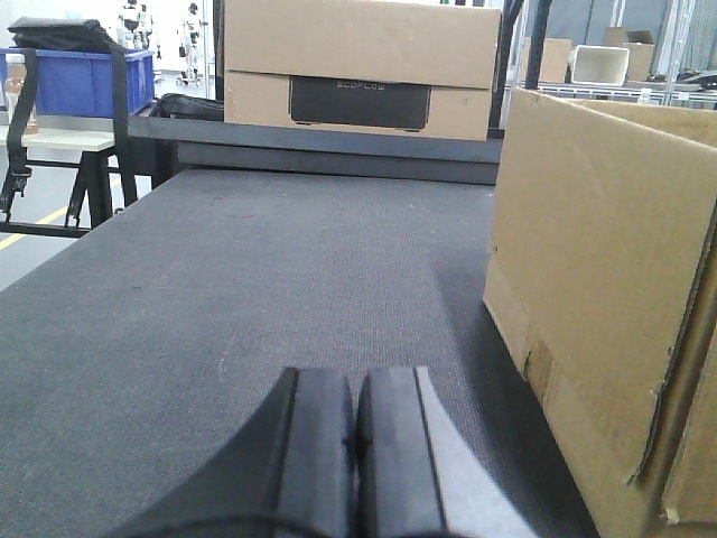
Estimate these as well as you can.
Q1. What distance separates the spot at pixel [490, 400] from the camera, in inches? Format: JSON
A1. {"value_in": 15.5}

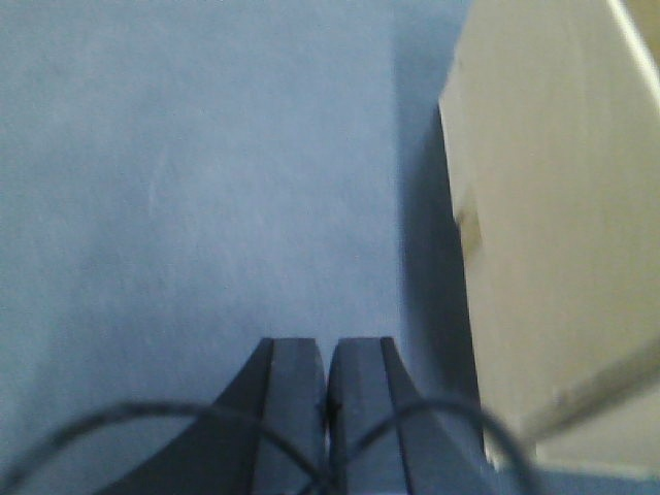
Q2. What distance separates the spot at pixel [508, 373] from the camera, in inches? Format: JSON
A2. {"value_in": 10.6}

